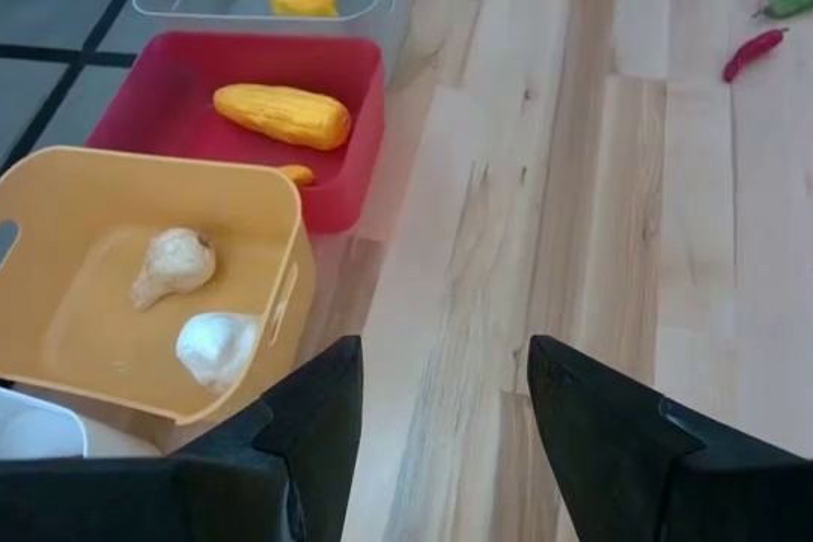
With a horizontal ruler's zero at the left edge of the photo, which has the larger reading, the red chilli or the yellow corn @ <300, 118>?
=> The red chilli.
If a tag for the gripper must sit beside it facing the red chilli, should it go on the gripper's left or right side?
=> Right.
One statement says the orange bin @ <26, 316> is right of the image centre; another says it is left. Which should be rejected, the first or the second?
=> The first.
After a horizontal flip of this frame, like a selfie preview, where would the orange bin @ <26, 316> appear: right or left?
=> Right.
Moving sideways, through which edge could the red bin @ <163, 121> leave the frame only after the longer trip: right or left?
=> Right.
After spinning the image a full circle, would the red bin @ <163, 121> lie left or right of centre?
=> Left.
